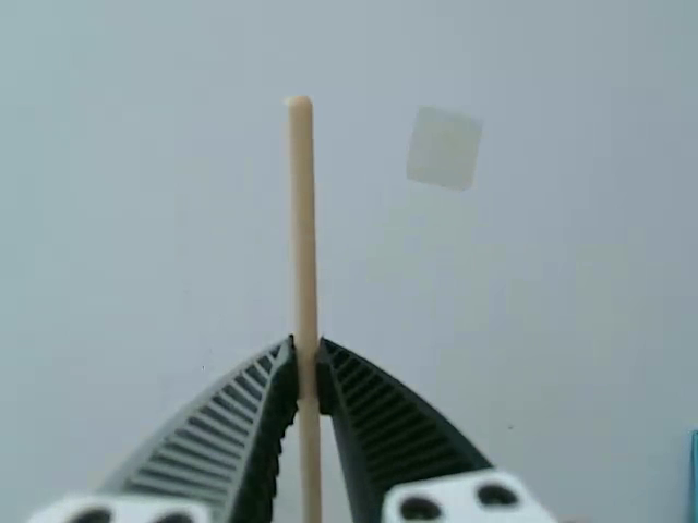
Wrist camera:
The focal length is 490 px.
Tell me the distance from the viewpoint to the point at (190, 454). Roughly is fine. Spell it out. Eight centimetres.
camera to the pale wall at (524, 328) longer than camera to the point at (203, 412)? Yep.
For this image, is the camera closer to the point at (212, 37) or not, when compared with the point at (470, 348)? Yep.
Range to the point at (233, 503)? Roughly is fine. Spell it out. Seven centimetres.
Depth-wise, the point at (545, 347) or the point at (169, 27): which comes first? The point at (169, 27).
